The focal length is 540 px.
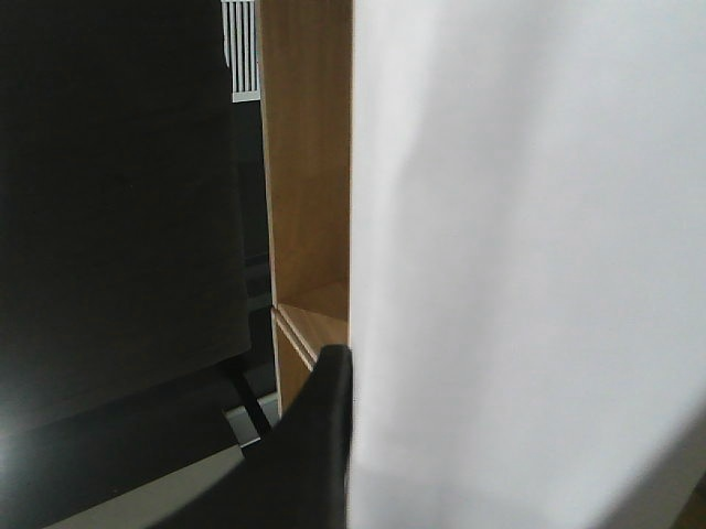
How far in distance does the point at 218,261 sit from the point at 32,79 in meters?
0.516

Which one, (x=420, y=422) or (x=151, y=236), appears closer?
(x=420, y=422)

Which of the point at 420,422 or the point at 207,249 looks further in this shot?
the point at 207,249

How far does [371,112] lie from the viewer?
9.1 centimetres

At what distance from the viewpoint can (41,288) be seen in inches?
36.67

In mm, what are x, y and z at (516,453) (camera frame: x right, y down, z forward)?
(26, 33, 86)

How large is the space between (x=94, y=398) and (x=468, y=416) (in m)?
1.389

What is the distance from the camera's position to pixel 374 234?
0.093m

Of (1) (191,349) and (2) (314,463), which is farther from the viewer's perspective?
(1) (191,349)

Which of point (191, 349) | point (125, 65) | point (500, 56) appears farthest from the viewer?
point (191, 349)

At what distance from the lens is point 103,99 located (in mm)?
980

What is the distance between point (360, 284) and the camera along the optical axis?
10.2 centimetres

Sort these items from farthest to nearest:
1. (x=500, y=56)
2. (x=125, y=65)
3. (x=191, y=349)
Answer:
(x=191, y=349) > (x=125, y=65) > (x=500, y=56)

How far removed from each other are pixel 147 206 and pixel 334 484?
1.123 meters

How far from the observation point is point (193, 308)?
1.291 meters

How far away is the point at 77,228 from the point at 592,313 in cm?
101.9

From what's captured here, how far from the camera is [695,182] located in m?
0.065

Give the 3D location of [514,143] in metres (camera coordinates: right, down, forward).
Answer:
(0.022, -0.014, 0.075)

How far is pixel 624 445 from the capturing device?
3.18 inches

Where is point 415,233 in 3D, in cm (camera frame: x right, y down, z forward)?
(1.0, -0.2, 8.5)

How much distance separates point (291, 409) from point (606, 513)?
0.168ft

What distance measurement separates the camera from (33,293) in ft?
3.028

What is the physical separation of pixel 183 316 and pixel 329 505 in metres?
1.292
